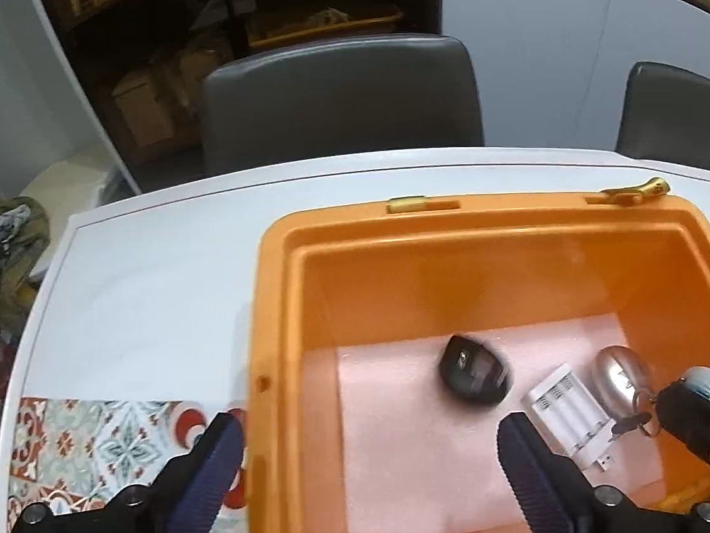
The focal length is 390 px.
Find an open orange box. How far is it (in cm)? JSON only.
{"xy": [275, 304], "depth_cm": 17.8}
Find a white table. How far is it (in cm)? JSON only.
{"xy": [155, 266], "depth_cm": 39.1}
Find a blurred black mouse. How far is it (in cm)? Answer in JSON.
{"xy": [475, 371], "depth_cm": 26.3}
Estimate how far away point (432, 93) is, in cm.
44.7
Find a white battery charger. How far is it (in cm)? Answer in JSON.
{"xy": [566, 414], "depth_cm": 25.8}
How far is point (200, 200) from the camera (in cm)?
43.9
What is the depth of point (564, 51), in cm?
63.8
